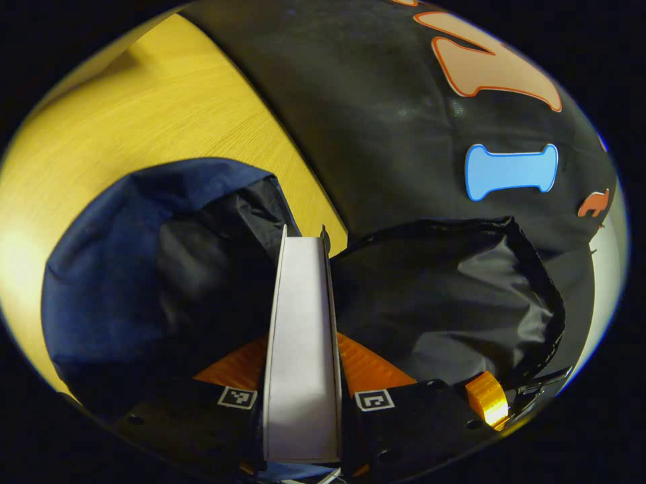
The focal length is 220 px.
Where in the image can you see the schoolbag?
(125,283)

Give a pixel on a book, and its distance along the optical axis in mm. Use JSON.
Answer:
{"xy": [302, 335], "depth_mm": 107}

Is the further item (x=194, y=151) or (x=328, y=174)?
(x=328, y=174)

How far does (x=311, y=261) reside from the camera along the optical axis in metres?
0.16

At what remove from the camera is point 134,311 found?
0.09 metres

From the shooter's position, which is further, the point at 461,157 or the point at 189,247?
the point at 461,157

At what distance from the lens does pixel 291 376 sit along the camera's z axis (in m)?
0.09

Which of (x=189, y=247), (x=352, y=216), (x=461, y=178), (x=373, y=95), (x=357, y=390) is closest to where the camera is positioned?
(x=357, y=390)

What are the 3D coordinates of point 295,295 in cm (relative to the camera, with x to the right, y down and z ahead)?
(-1.7, 3.9, 13.2)

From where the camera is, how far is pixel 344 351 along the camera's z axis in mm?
106

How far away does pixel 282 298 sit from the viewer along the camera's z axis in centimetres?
12.9

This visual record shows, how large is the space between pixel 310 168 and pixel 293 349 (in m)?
0.39

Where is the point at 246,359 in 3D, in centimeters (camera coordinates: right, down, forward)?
(-3.9, 7.0, 9.2)

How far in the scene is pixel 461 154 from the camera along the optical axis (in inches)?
11.68

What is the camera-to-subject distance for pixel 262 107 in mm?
273

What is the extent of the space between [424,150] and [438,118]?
2.97 inches

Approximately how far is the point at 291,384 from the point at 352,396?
0.03 m

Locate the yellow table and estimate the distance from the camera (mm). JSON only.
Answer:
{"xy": [159, 113], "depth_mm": 127}

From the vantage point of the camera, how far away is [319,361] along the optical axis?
94 mm

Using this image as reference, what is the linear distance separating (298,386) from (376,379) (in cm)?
3.7
